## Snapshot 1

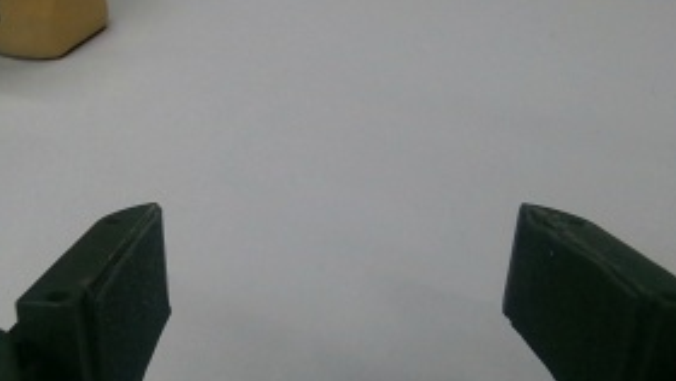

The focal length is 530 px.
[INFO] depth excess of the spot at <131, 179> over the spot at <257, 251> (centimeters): 3.2
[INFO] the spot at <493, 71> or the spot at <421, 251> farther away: spot at <493, 71>
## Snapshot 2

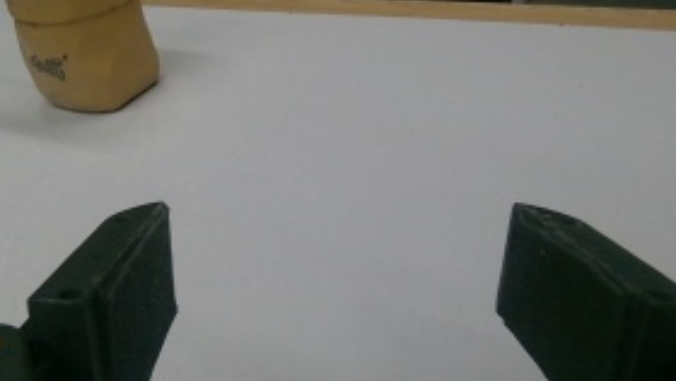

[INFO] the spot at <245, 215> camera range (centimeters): 22.8
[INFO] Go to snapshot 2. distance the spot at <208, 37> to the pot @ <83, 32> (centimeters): 12.8
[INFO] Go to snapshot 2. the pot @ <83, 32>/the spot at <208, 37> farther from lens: spot at <208, 37>
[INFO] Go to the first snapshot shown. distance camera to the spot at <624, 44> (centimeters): 26.6
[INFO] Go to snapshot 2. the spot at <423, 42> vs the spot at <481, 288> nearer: spot at <481, 288>
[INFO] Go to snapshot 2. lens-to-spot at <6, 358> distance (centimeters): 6.1
